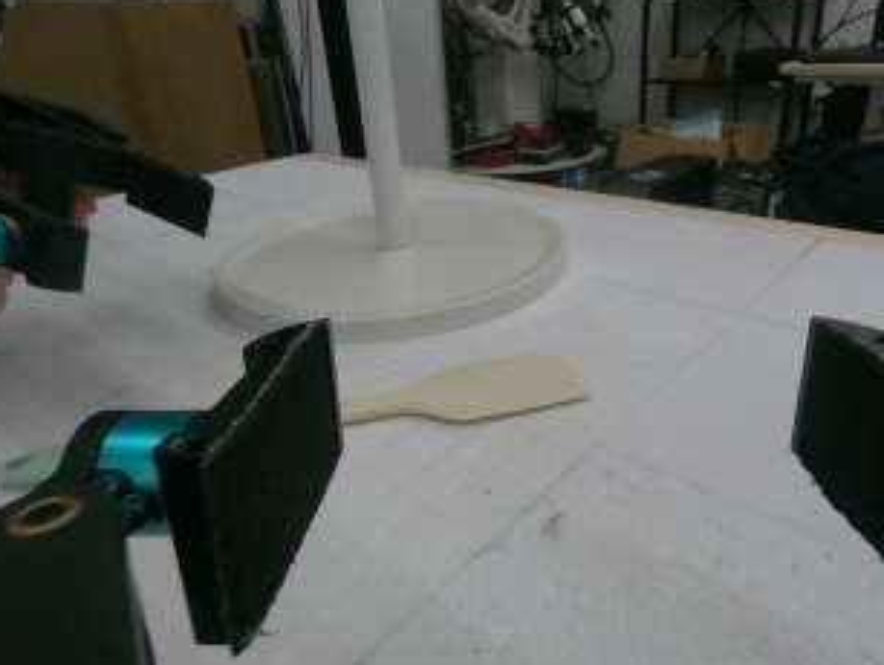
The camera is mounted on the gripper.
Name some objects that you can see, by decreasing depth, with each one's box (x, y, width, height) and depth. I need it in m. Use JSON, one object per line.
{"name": "cardboard box", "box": [659, 55, 66, 26], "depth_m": 3.062}
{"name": "cardboard box", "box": [615, 119, 156, 49], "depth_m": 2.764}
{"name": "white round stand", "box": [214, 200, 355, 141], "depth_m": 0.353}

